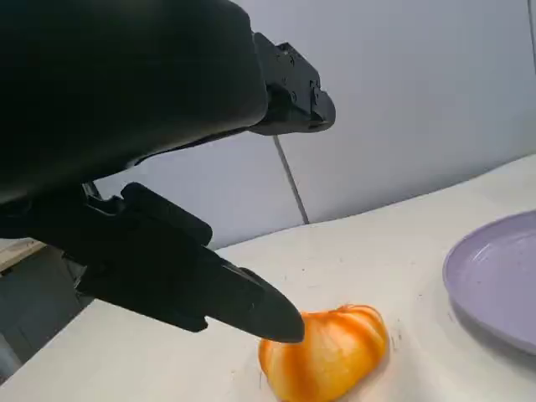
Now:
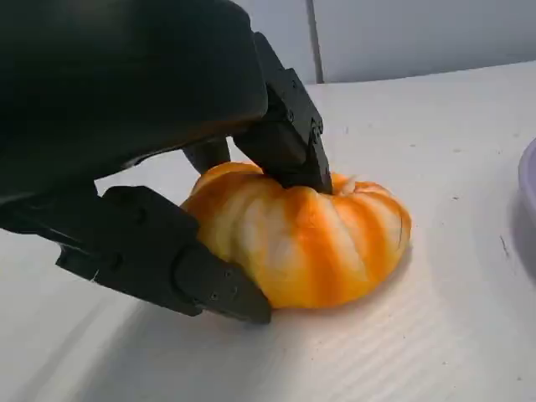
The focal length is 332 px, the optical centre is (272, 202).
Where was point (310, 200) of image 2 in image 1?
[346, 316]
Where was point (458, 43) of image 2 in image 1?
[391, 186]
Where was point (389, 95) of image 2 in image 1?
[358, 228]
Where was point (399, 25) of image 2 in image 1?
[351, 181]
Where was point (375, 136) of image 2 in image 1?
[359, 262]
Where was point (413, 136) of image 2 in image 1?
[382, 258]
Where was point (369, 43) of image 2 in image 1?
[334, 194]
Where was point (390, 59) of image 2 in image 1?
[350, 201]
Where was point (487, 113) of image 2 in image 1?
[422, 235]
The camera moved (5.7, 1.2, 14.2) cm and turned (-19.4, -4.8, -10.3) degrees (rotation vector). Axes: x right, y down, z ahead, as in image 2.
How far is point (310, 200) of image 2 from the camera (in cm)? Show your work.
Match in image 1: (346, 316)
Lens distortion: small
Corrected for the turn = (346, 316) rotated by (19.4, 4.8, 10.3) degrees = (359, 214)
Parallax in x = 359 − 310 = 49 px
Pixels from centre = 359 − 272 = 87 px
Depth = (focal length × move right − pixels from centre × move ahead) ÷ parallax = (332 × 5.7 − 87 × 14.2) ÷ 49 = (1892.4 − 1235.4) ÷ 49 = 657 ÷ 49 = 13.4 cm
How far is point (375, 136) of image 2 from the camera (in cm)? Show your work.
Match in image 1: (359, 262)
Lens distortion: small
Corrected for the turn = (359, 262) rotated by (19.4, 4.8, 10.3) degrees = (386, 167)
Parallax in y = 167 − 136 = 31 px
Pixels from centre = 167 − 202 = -35 px
Depth = (focal length × move down − pixels from centre × move ahead) ÷ parallax = (332 × 1.2 − (-35) × 14.2) ÷ 31 = (398.4 − (-497)) ÷ 31 = 895.4 ÷ 31 = 28.9 cm
